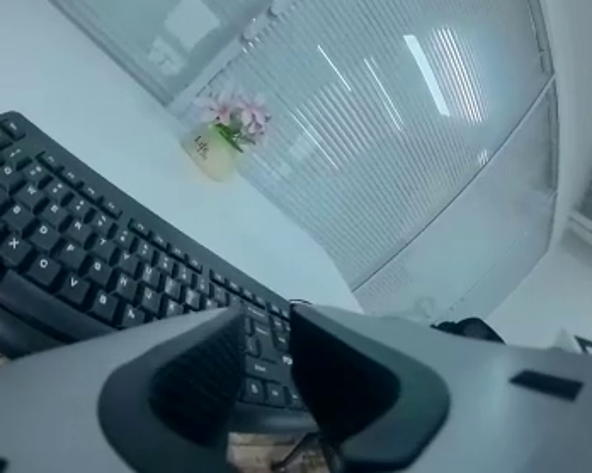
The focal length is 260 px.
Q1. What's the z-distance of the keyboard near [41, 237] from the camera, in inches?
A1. 4.0 inches

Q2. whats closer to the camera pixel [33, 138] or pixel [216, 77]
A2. pixel [33, 138]

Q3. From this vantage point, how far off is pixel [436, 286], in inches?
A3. 56.7 inches

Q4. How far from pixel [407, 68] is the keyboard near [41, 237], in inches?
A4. 36.2 inches

